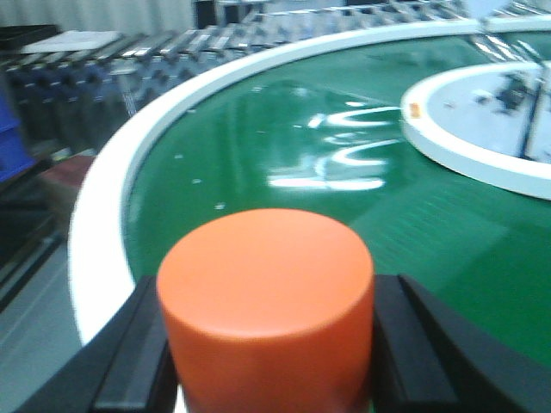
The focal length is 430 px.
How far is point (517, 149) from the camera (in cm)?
104.5
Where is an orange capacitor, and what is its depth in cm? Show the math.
Location: (264, 288)
Edge pixels: (163, 311), (371, 311)
Apparent size = 371 − 163 = 208 px
True size ≈ 4.3 cm
Depth = focal length × true size ÷ apparent size = 430 × 4.3 ÷ 208 = 8.9 cm
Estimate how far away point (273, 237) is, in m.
0.102
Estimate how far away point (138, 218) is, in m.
0.630
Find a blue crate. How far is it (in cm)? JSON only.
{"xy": [15, 161], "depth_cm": 151.2}
